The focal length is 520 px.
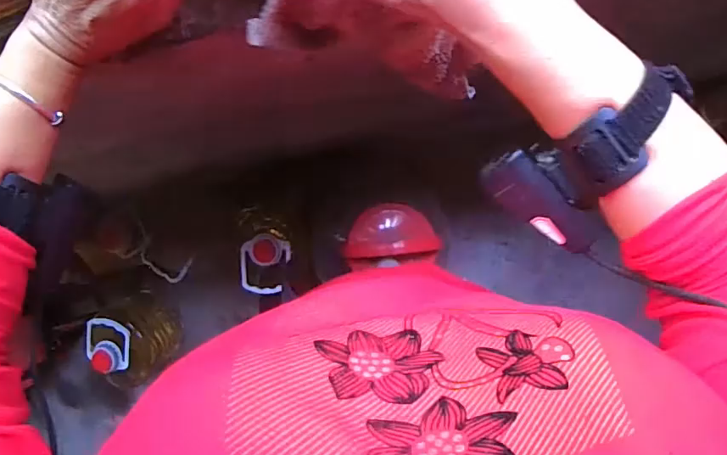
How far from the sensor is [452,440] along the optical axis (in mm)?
171

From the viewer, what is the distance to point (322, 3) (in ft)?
0.848

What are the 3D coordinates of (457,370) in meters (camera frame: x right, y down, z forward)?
(0.036, 0.056, 0.196)

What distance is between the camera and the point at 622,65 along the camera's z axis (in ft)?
0.717

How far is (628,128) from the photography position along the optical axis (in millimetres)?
216

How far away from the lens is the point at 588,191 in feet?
0.795

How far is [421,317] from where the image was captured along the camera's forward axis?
0.764ft

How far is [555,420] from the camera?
160 mm

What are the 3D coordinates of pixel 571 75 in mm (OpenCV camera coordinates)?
(95, -70, 219)

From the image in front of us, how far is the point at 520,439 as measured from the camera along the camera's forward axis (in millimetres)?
161

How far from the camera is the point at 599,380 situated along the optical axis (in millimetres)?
164
